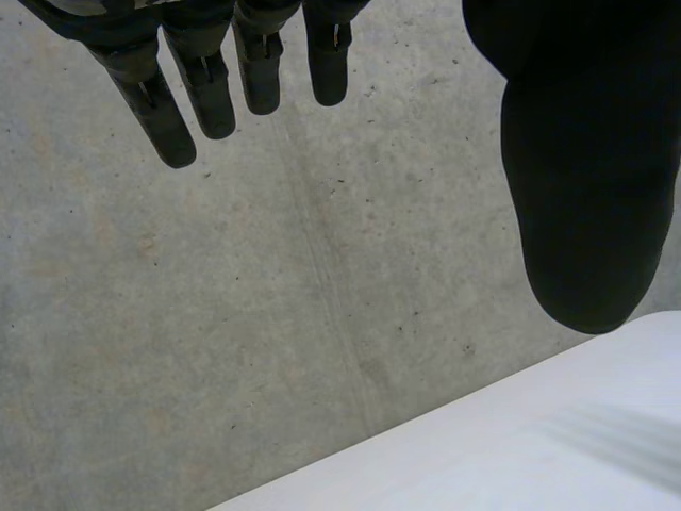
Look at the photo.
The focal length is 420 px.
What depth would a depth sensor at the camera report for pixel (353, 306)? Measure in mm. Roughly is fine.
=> Approx. 707 mm
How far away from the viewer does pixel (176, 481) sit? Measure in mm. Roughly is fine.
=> Approx. 616 mm
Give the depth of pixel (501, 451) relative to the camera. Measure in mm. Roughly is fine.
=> Approx. 519 mm
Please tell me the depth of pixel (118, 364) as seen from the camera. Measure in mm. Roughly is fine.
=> Approx. 610 mm
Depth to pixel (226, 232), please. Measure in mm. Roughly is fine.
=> Approx. 665 mm
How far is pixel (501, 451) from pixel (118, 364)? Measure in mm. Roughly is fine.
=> Approx. 543 mm
